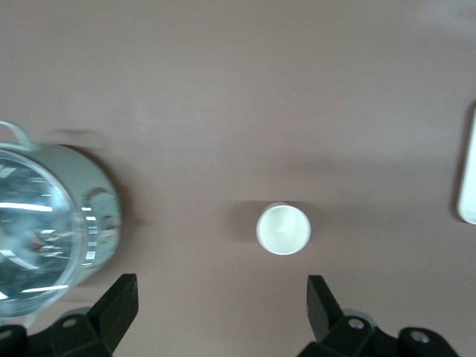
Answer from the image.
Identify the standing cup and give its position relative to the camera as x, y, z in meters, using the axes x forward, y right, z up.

0.455, 0.067, -0.074

